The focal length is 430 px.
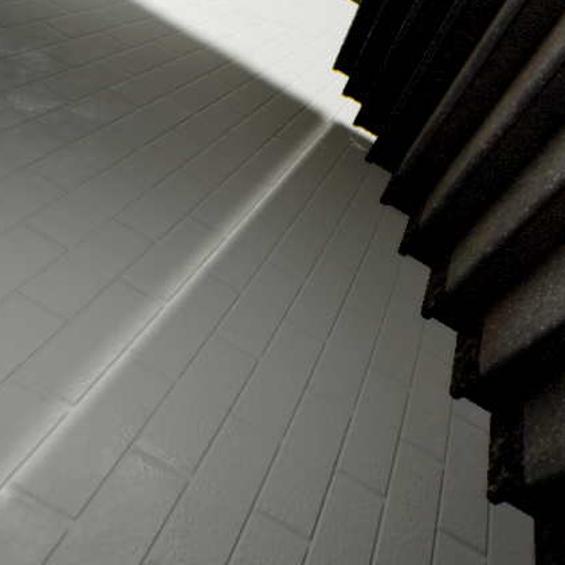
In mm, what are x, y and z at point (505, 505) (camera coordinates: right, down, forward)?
(699, 698, 1286)

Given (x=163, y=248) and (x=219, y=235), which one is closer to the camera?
(x=163, y=248)

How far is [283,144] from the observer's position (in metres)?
2.18

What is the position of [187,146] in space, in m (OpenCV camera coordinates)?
(-0.40, -0.58, 1.88)

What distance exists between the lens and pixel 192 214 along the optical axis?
1633 mm

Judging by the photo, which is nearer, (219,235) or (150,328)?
(150,328)

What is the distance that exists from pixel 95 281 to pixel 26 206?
0.35 metres

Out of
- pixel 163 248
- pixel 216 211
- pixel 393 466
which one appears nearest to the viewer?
pixel 393 466

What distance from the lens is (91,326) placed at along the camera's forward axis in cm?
121

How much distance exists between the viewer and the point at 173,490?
40.0 inches

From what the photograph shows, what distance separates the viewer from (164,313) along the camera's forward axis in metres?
1.32

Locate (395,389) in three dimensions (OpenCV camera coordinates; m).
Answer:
(0.39, 0.37, 1.43)

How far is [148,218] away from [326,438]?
957 mm

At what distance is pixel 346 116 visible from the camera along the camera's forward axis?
2.64 metres

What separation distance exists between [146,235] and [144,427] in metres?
0.67

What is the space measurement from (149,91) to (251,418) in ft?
5.27

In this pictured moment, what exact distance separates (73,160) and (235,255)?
0.67m

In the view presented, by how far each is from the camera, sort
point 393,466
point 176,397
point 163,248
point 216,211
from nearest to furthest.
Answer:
point 176,397
point 393,466
point 163,248
point 216,211

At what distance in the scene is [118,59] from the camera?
6.98ft

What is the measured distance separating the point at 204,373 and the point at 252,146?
1.23 metres

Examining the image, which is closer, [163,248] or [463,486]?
[463,486]

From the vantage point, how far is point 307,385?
1323 millimetres

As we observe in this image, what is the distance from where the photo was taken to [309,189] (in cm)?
200
